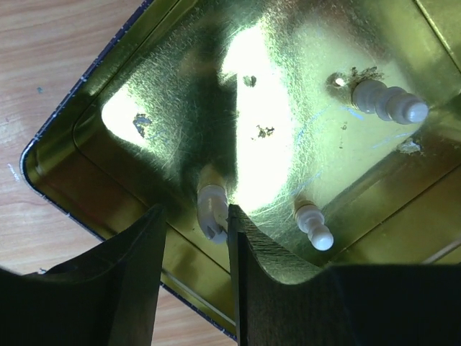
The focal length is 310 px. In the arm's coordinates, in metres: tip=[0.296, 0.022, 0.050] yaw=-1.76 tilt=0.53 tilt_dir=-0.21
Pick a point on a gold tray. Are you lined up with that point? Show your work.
Gold tray: pixel (208, 89)
Going straight down, the gripper lands at: (197, 201)
Error right in the picture ~ 0.006 m
Error up in the picture ~ 0.054 m
Picture right, in the arm's axes = (cos(yaw), sin(yaw)) = (cos(-1.76), sin(-1.76)) = (-0.188, -0.982)
Picture up, in the arm's axes = (-sin(yaw), cos(yaw)) = (0.982, -0.188)
Move = error right * picture right + error up * picture up = 0.006 * (-0.188, -0.982) + 0.054 * (0.982, -0.188) = (0.052, -0.016) m
Goal = tip + move = (0.296, 0.022) + (0.052, -0.016) = (0.348, 0.006) m
Distance to move = sqrt(0.052**2 + (-0.016)**2) = 0.054 m
Lined up (within 0.02 m)? 0.054 >= 0.02, so no
